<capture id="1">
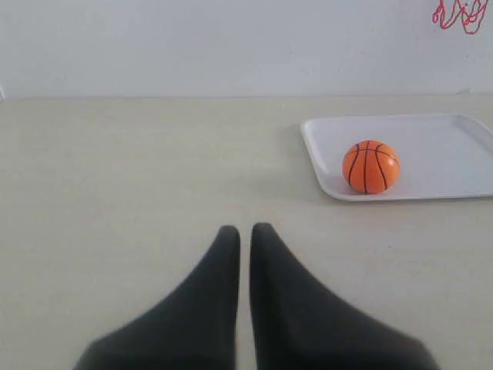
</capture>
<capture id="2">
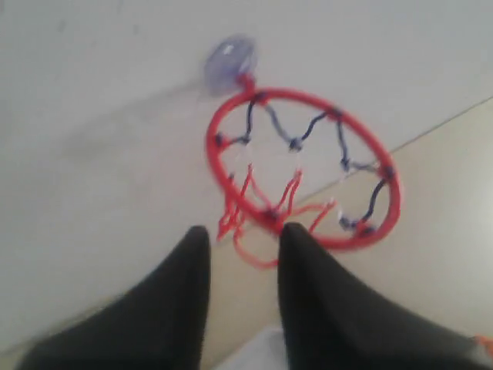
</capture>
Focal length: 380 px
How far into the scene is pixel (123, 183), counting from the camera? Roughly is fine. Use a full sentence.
Seen from the camera, pixel (123, 183) lies at a depth of 23 centimeters.
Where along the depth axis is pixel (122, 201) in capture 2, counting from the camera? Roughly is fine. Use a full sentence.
From where the picture was taken, pixel (122, 201) in capture 2 is about 25 centimeters away.
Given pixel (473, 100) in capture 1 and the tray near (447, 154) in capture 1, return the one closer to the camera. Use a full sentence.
Comparing pixel (473, 100) in capture 1 with the tray near (447, 154) in capture 1, the nearer to the camera is the tray near (447, 154) in capture 1.
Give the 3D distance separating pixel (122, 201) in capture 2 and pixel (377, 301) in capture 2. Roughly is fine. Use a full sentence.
The direct distance between pixel (122, 201) in capture 2 and pixel (377, 301) in capture 2 works out to 20 centimeters.
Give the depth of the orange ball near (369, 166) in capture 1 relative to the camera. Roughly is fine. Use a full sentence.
Relative to the camera, the orange ball near (369, 166) in capture 1 sits at a depth of 40 centimeters.
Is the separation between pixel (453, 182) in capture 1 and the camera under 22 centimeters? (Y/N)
N.
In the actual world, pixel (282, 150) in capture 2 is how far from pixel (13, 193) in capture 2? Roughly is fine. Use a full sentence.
The segment joining pixel (282, 150) in capture 2 and pixel (13, 193) in capture 2 has a length of 20 centimeters.
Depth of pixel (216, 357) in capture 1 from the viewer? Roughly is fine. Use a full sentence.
The depth of pixel (216, 357) in capture 1 is 5 centimeters.
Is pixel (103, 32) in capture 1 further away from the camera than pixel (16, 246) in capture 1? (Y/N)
Y.
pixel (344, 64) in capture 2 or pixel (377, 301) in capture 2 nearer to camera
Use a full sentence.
Depth-wise, of pixel (344, 64) in capture 2 and pixel (377, 301) in capture 2, the nearer is pixel (377, 301) in capture 2.
